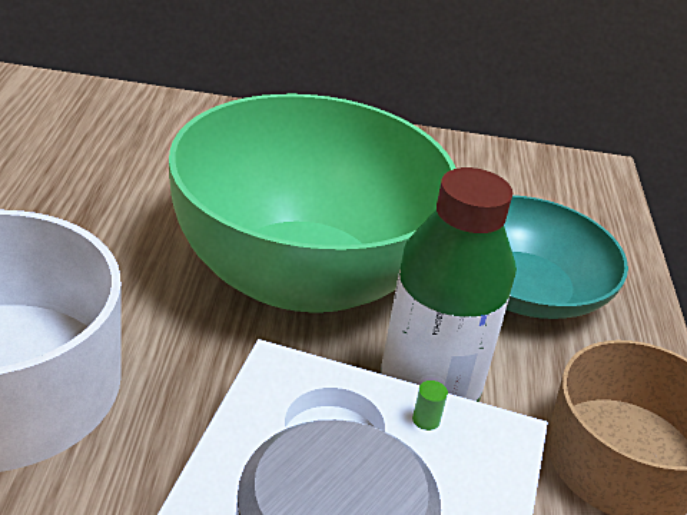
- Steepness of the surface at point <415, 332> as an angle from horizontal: 90 degrees
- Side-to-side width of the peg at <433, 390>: 1.2 cm
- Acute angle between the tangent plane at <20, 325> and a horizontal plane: 0 degrees
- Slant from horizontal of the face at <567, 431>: 87 degrees
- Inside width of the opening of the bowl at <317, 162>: 14.4 cm
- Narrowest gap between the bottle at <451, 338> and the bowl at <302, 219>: 1.4 cm
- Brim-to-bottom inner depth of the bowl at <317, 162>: 6.5 cm
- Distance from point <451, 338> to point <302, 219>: 18.2 cm
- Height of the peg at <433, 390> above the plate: 1.7 cm
